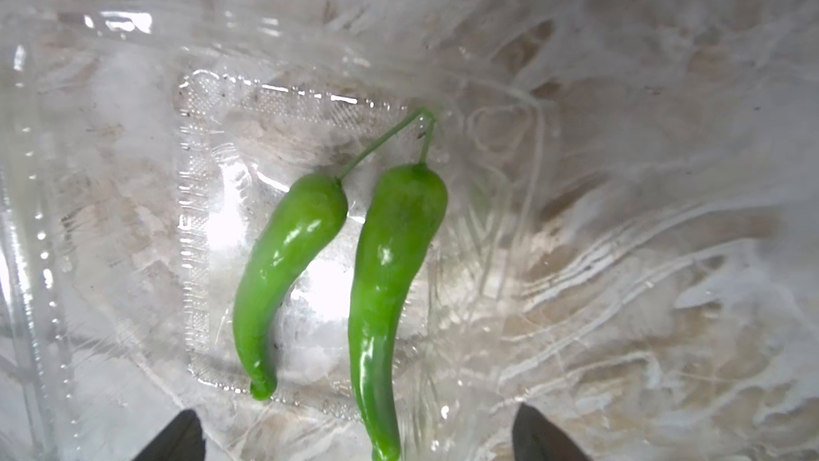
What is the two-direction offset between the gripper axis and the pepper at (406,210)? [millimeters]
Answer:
Right 13 millimeters and up 37 millimeters.
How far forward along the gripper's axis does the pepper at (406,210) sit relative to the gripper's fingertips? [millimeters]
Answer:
About 39 millimeters.
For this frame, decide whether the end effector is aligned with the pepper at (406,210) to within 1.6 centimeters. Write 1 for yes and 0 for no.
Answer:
0
